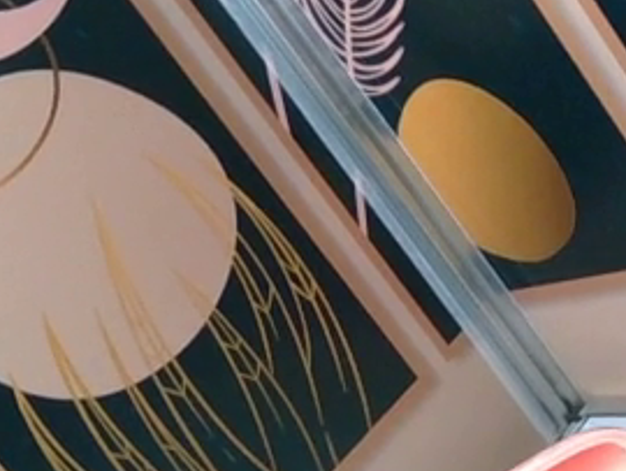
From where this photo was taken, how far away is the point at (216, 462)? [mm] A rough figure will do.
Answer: 720 millimetres
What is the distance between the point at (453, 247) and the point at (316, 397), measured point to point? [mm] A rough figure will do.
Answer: 187 millimetres
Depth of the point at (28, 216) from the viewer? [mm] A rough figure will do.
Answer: 687 millimetres
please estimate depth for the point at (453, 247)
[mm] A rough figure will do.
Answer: 830 millimetres
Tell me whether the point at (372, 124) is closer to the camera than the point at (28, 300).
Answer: no
